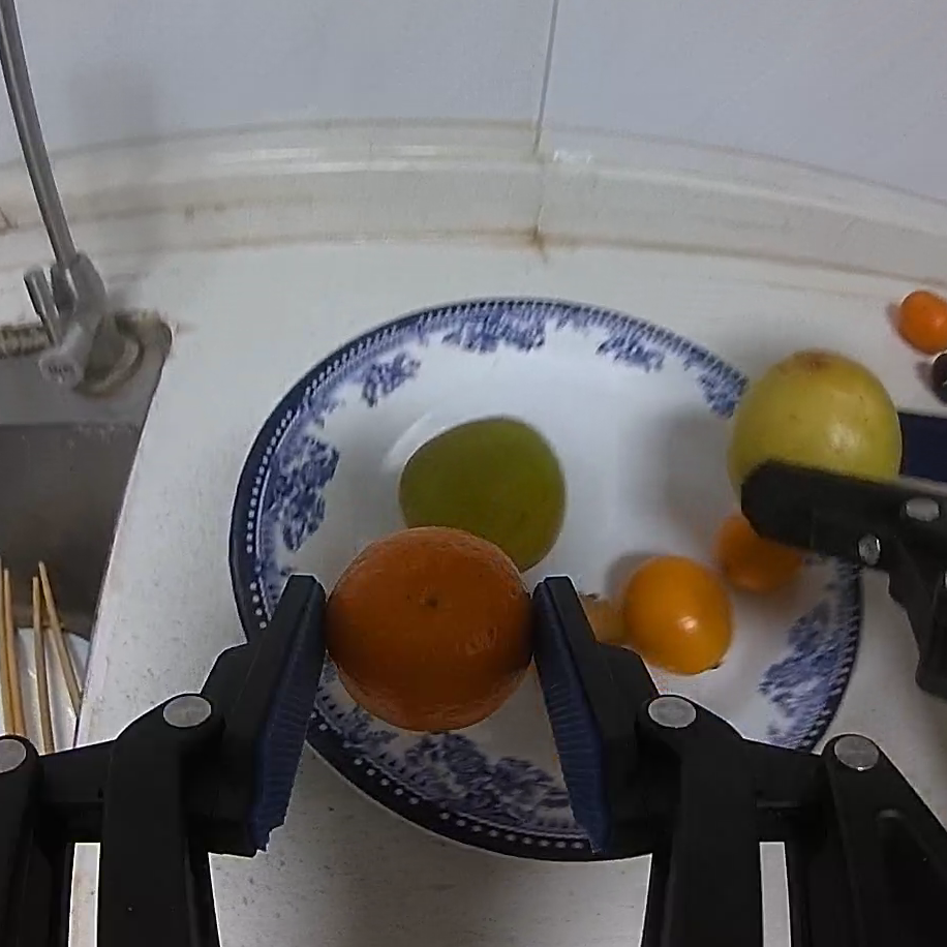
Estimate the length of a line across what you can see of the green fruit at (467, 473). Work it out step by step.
True span ≈ 4.7 cm
Opposite edges: (414, 453), (565, 512)
Apparent span = √((565 - 414)² + (512 - 453)²) = 162 px
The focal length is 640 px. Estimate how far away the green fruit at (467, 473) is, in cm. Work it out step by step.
Depth = focal length · true span / apparent span = 640 · 4.7 / 162 = 18.6 cm
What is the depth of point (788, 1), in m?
0.238
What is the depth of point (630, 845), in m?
0.068
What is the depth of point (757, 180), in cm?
32.1
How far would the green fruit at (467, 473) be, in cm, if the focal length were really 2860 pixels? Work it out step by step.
Depth = focal length · true span / apparent span = 2860 · 4.7 / 162 = 83.0 cm
